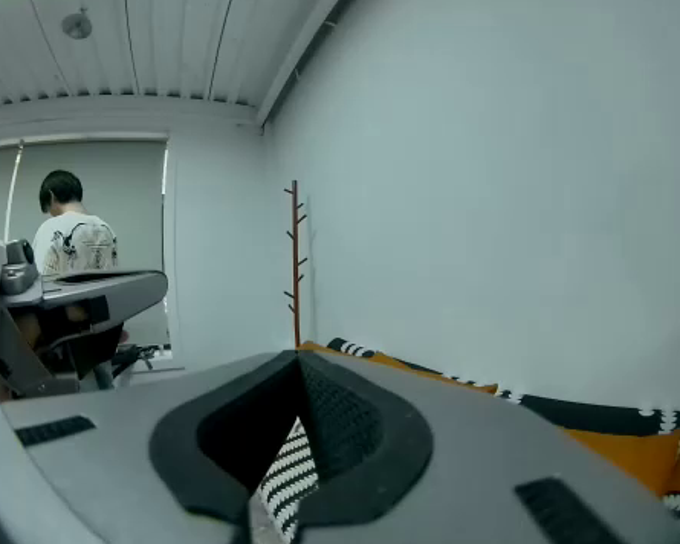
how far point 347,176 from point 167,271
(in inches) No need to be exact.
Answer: 69 in
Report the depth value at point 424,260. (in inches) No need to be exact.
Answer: 38 in
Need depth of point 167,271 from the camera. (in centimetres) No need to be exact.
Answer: 171 cm
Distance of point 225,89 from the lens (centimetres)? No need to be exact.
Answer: 171 cm
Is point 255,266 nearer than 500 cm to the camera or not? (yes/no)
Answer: yes
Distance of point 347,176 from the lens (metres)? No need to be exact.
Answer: 1.28 m
